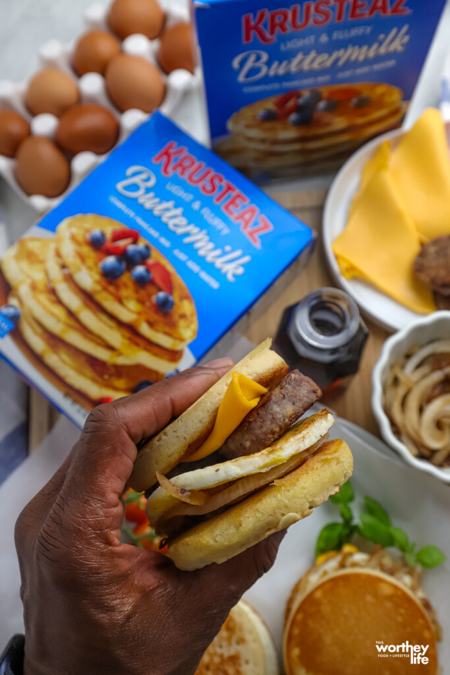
What is the distance between the golden pancake bun @ (265, 510) and the white plate @ (338, 223), measured point to point? Write numbers in words.
=> Thirty-one centimetres.
Which of these is closer to the viewer: the yellow cheese slice @ (383, 244) or the glass syrup bottle?
=> The glass syrup bottle.
Which is nearest the camera out of the golden pancake bun @ (265, 510) and the spot at pixel (64, 127)?
=> The golden pancake bun @ (265, 510).
For the spot at pixel (190, 420) and the white plate @ (338, 223), whose distance to the camera is larger?
=> The white plate @ (338, 223).
How far is the spot at pixel (64, 127) located from the glass syrup bottle @ (323, 337)? Write numbers in words.
=> Twenty-seven centimetres.
Based on this photo, what's the distance between the yellow cheese slice @ (383, 244) and the spot at pixel (418, 532)? Write numbers in words.
=> Twenty-two centimetres.
